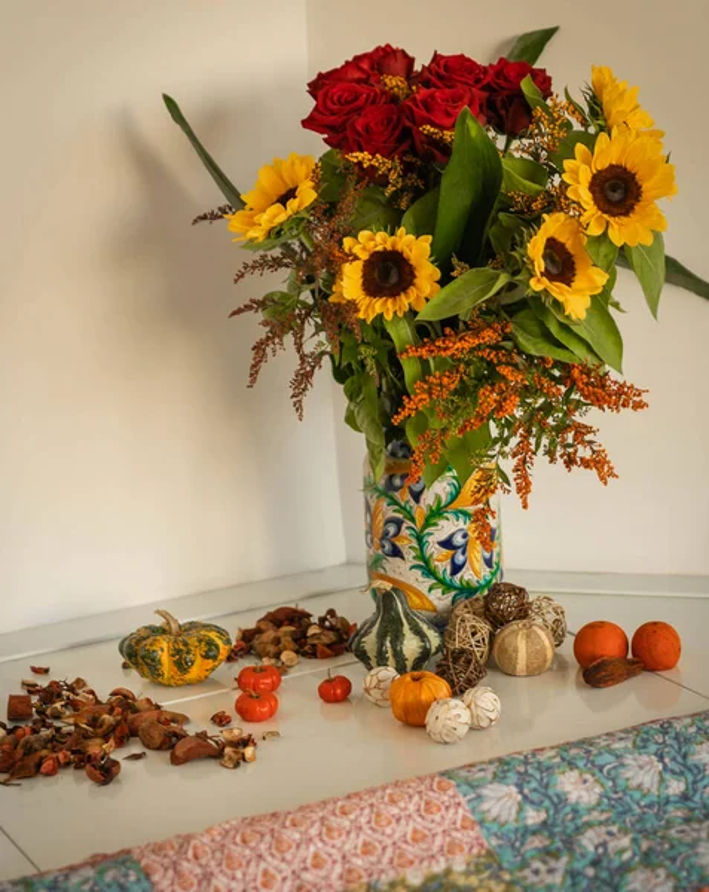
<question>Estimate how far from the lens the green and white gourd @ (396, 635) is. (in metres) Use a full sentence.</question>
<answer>From the viewpoint of this photo, the green and white gourd @ (396, 635) is 1.792m away.</answer>
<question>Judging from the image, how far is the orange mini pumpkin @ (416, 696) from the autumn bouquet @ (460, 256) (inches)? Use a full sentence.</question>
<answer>The direct distance between the orange mini pumpkin @ (416, 696) and the autumn bouquet @ (460, 256) works out to 16.1in.</answer>
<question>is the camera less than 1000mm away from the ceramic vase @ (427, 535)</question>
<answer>no</answer>
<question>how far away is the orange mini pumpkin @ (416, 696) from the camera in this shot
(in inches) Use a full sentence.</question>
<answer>In camera coordinates, the orange mini pumpkin @ (416, 696) has a depth of 67.6in.</answer>
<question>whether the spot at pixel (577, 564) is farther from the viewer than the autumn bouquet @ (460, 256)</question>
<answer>yes</answer>
